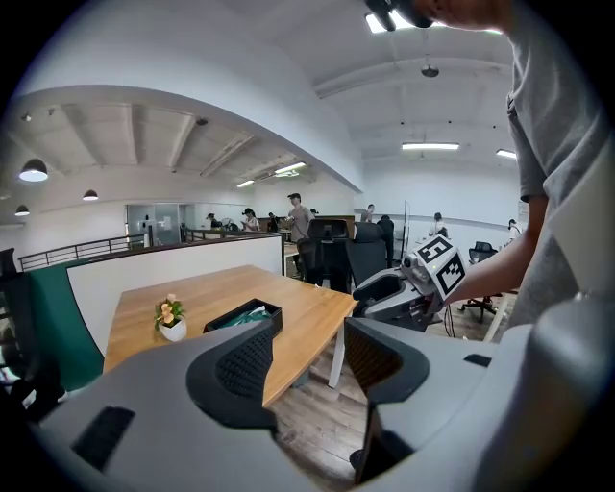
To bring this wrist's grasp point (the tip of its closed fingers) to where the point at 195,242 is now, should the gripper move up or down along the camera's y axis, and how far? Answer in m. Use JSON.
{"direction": "up", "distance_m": 0.089}

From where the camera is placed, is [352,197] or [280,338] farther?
[352,197]

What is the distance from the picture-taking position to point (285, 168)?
3974 mm

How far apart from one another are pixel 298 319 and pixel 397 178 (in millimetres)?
4508

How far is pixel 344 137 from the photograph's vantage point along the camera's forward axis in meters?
2.69

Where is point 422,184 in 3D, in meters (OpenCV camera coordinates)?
(3.129, -1.714, 3.182)

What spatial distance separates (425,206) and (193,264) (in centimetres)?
481.0

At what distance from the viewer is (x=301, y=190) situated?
5.02 m

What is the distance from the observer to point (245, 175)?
17.053 feet

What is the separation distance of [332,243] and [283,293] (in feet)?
1.93

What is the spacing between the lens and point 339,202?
447.6cm

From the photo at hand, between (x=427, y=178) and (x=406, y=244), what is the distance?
6.387 ft

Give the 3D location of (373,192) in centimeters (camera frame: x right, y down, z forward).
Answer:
(191.7, -160.8, 388.4)

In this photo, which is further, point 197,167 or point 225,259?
point 197,167

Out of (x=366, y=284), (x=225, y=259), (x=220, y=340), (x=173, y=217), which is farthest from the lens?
(x=173, y=217)

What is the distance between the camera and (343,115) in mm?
2379

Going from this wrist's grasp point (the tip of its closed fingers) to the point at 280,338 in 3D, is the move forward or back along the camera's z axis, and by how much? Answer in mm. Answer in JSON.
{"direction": "forward", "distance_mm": 321}

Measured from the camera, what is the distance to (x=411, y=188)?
10.967 feet

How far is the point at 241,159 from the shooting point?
4.12 m

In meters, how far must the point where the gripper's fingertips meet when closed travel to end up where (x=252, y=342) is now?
0.05

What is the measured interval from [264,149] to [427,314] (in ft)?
15.62

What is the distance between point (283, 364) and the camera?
329mm

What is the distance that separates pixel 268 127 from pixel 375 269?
176.3 centimetres

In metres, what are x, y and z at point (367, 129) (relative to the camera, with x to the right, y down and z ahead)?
(1.391, -2.756, 2.684)

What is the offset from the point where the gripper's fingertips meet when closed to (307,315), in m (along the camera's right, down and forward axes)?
(-0.010, 0.229, 0.459)

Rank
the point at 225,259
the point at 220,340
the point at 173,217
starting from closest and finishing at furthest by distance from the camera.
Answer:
the point at 220,340
the point at 225,259
the point at 173,217

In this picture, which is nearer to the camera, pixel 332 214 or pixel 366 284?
pixel 366 284
